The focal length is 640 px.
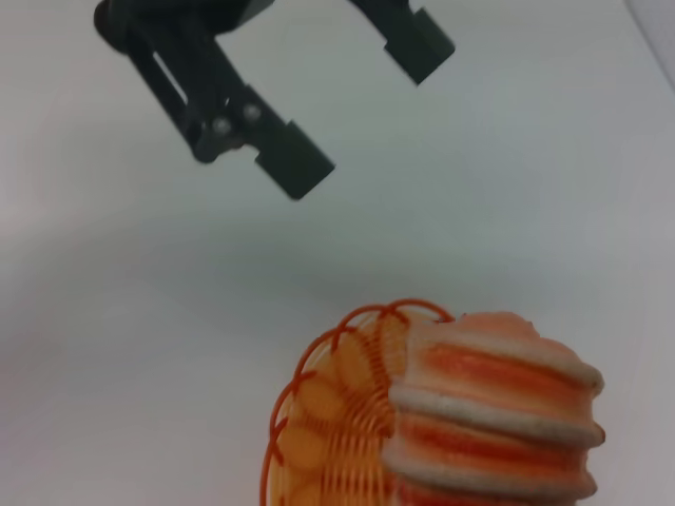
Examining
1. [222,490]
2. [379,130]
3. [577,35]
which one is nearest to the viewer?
[222,490]

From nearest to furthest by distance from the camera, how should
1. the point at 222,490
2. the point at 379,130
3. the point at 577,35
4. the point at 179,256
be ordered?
1. the point at 222,490
2. the point at 179,256
3. the point at 379,130
4. the point at 577,35

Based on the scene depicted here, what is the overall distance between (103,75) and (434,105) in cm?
20.8

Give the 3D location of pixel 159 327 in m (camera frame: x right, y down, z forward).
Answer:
(-0.094, 0.037, 0.328)

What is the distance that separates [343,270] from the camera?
356mm

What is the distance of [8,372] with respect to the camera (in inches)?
12.18

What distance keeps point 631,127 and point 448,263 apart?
0.17 metres

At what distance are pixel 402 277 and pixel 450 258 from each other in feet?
0.10

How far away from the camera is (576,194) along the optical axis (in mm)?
400

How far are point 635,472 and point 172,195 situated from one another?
0.938 feet

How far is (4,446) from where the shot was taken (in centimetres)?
29.5

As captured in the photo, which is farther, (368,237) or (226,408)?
(368,237)

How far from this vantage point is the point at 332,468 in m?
0.29

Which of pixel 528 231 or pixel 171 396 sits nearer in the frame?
pixel 171 396

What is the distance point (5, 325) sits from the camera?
0.32m

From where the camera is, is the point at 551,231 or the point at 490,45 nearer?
the point at 551,231

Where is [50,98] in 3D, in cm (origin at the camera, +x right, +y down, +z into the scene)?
(-17.5, -9.3, 38.3)

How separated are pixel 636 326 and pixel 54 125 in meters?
0.35

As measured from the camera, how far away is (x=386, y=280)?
1.167 ft

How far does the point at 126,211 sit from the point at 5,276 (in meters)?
0.07

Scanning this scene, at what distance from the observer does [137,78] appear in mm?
397

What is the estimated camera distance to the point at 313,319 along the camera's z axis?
0.34m

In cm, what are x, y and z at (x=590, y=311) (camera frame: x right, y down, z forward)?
(13.9, 3.2, 36.3)
